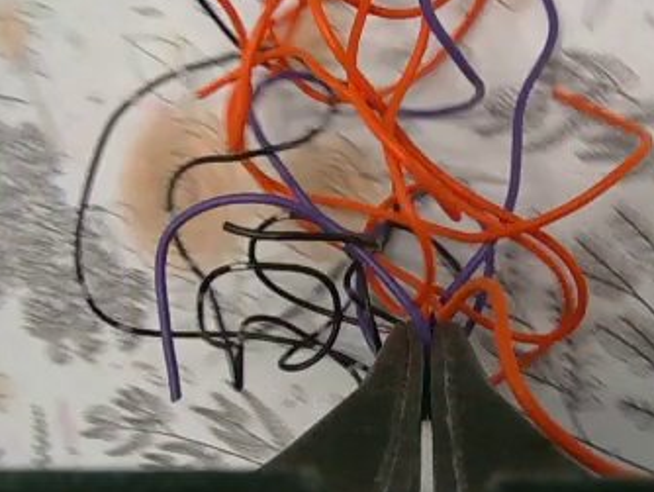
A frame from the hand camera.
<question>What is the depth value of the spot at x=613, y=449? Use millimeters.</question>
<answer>~149 mm</answer>
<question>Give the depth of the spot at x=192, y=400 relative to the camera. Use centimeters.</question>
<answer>~20.6 cm</answer>
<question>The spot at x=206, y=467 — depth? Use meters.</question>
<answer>~0.206 m</answer>
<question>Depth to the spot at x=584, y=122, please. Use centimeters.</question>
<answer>~14.9 cm</answer>
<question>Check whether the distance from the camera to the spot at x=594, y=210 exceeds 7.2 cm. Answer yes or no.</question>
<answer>yes</answer>
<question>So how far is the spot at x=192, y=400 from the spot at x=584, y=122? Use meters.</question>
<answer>~0.122 m</answer>
